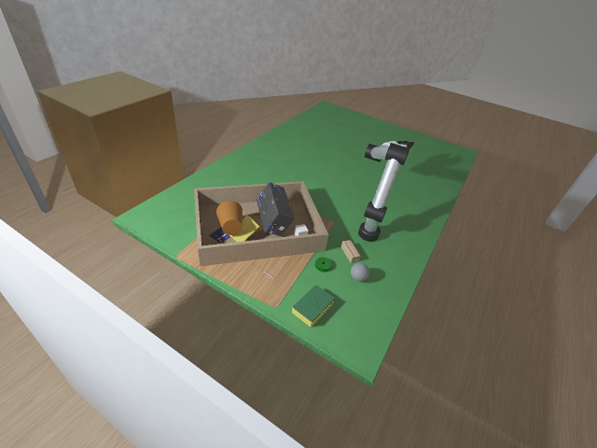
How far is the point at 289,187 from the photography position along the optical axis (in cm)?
128.3

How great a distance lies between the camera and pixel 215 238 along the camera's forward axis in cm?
111.4

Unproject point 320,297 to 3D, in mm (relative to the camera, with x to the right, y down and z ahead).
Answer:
(61, 205, 952)

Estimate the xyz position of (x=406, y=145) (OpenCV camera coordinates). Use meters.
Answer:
(0.428, -0.313, 1.355)

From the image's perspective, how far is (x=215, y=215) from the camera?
120.7 centimetres

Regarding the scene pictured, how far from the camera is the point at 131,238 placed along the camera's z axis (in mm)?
1986

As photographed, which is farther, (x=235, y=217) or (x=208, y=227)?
(x=208, y=227)

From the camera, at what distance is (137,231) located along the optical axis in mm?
1116

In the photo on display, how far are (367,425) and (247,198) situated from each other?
39.87 inches

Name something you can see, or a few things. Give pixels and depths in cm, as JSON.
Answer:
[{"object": "sponge", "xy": [246, 230], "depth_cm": 109.6}, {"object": "cup", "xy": [230, 217], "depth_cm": 104.3}, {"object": "ball", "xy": [359, 272], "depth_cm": 101.3}, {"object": "box", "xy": [274, 209], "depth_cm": 109.5}]

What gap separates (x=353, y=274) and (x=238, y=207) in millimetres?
417

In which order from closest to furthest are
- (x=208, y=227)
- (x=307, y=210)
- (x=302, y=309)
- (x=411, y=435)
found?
(x=302, y=309) → (x=208, y=227) → (x=307, y=210) → (x=411, y=435)

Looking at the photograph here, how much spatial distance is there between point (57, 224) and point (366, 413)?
6.445 ft

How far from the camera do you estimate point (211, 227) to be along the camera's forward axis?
1158 mm

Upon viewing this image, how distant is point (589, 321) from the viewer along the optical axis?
186.5 centimetres

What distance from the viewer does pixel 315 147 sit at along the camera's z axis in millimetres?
1664

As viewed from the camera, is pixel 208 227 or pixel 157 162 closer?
pixel 208 227

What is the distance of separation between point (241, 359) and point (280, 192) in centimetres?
80.4
